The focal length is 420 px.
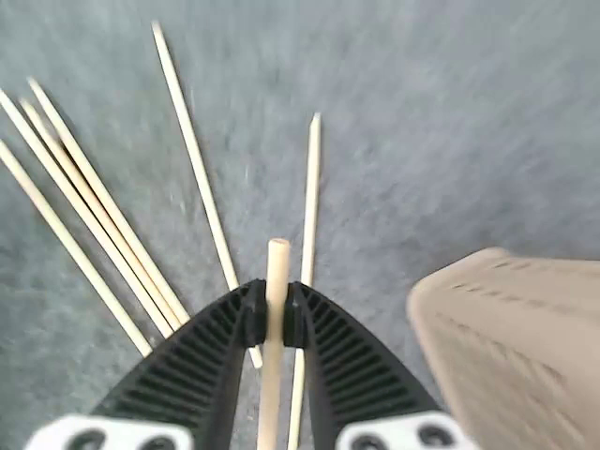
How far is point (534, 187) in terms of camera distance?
265 mm

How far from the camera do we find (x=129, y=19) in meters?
0.233

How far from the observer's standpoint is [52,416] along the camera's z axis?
234 mm

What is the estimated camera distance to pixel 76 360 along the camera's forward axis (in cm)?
23.5

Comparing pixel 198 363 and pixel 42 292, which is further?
pixel 42 292

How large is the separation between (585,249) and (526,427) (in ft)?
0.478

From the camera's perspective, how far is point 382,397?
0.086 metres

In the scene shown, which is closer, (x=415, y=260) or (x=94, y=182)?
(x=94, y=182)

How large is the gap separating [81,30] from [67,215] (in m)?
0.101

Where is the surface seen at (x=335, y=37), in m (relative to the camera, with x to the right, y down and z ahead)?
(0.015, -0.109, 0.246)

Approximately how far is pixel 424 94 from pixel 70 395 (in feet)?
0.871

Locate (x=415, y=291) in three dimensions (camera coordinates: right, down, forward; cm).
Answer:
(6.4, 4.0, 25.5)

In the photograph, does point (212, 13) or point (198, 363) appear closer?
point (198, 363)

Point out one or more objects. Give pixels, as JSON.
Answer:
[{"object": "wooden chopstick", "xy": [278, 258]}]

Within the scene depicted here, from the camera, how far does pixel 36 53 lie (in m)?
0.228

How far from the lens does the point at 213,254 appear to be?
0.797 ft

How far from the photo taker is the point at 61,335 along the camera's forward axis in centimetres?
23.4

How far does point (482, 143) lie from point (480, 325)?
0.405 ft
